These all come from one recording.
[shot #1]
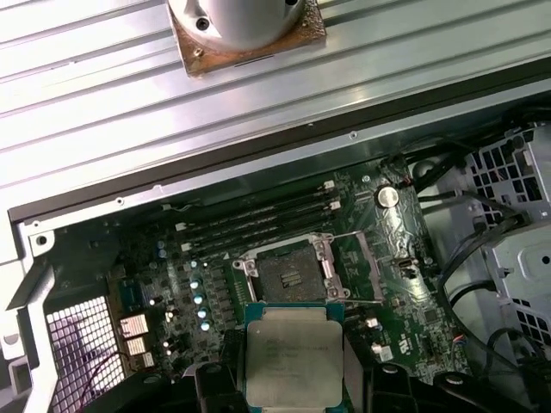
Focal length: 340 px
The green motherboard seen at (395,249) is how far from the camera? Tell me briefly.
33.5 cm, roughly.
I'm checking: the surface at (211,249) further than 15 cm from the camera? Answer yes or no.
yes
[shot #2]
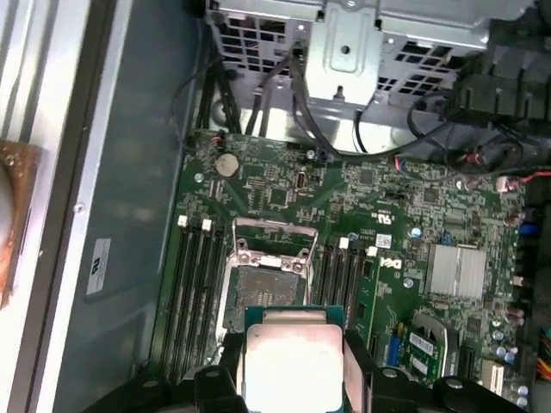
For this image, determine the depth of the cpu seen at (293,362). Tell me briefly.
Looks like 14.9 cm.
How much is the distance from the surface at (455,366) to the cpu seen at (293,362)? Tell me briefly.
About 13.9 cm.
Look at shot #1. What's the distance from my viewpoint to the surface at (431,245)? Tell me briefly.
Close to 33.2 cm.
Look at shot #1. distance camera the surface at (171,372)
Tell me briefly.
I'd say 32.5 cm.
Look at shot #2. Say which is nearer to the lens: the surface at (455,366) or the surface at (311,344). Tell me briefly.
The surface at (311,344) is closer.
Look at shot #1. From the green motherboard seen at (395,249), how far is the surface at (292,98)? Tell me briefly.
Roughly 19.0 cm.
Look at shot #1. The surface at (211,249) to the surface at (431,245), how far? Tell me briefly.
It comes to 21.5 cm.
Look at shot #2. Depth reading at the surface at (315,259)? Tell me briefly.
Close to 29.6 cm.
